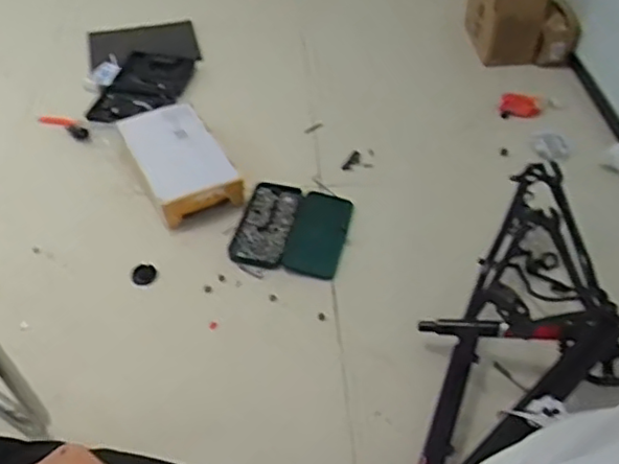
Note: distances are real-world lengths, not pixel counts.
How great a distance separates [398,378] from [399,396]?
0.035m

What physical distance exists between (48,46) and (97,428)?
1.359 meters

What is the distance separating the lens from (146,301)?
138.6 centimetres

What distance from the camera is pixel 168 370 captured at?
1286 millimetres

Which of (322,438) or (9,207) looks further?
(9,207)

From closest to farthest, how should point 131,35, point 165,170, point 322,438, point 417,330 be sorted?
point 322,438 → point 417,330 → point 165,170 → point 131,35

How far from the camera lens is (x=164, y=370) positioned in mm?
1285

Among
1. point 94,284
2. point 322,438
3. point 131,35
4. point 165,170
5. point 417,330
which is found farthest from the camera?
point 131,35

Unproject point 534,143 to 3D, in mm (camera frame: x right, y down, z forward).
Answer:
(587, -230, 1756)

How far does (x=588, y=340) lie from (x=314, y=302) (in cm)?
52.5

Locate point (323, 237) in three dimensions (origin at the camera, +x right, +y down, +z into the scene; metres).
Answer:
(0.033, 0.014, 1.571)

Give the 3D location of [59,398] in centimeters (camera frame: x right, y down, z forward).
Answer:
(-45.6, 30.3, 120.4)

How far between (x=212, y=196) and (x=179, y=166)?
17.6 cm

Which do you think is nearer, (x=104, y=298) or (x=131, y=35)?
(x=104, y=298)

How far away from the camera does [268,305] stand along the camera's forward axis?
4.543 ft

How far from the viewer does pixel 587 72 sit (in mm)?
1905

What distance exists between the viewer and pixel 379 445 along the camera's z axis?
3.790 feet

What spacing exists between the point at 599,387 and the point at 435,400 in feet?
0.942

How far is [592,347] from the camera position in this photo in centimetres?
124.8

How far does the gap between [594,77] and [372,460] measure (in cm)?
128.0

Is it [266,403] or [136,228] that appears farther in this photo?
[136,228]

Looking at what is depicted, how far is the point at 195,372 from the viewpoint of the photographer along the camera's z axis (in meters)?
1.285

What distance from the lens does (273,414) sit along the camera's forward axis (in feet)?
3.989
